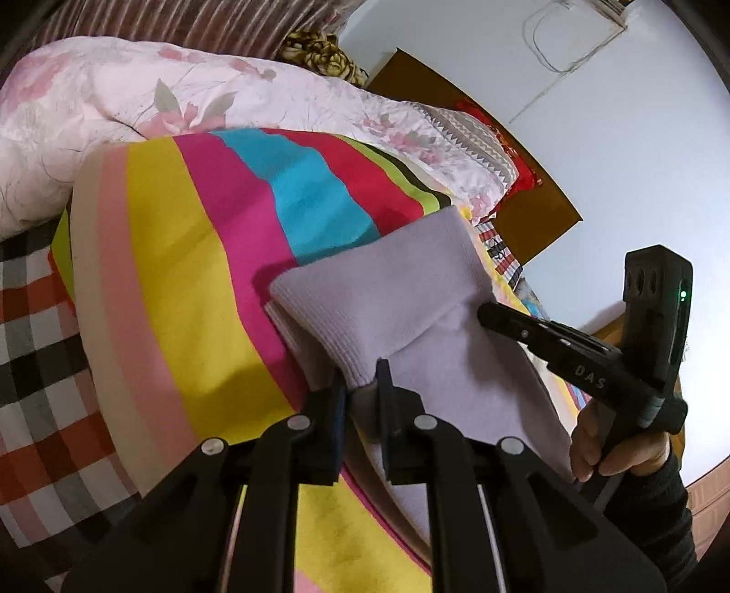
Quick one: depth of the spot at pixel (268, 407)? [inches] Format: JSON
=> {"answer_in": 4.3}
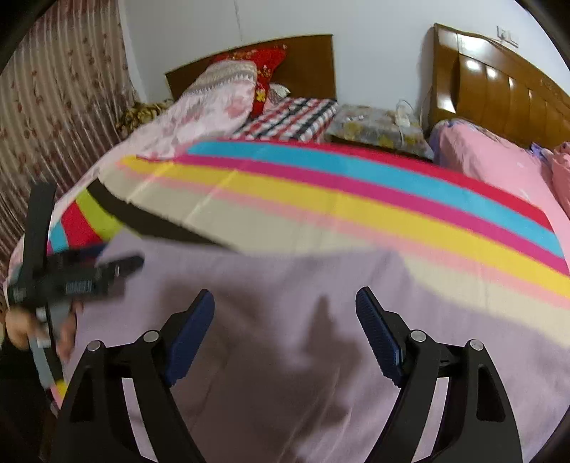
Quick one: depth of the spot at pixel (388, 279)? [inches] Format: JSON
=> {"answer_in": 6.2}
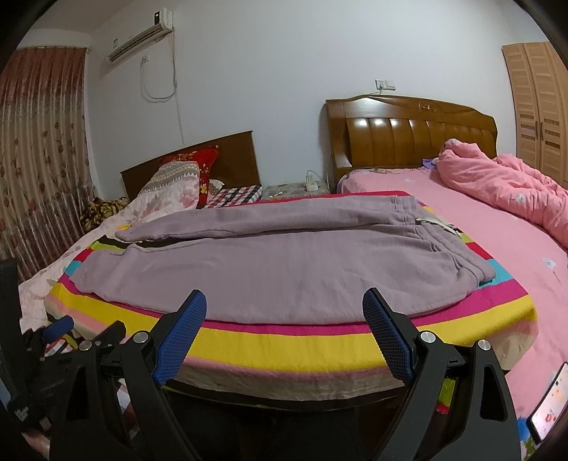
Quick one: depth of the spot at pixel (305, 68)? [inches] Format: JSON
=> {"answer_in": 54.2}
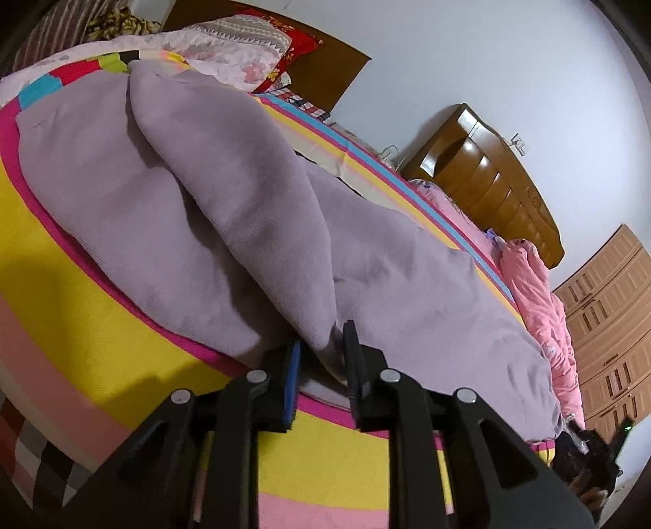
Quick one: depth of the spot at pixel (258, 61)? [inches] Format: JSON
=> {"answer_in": 30.3}
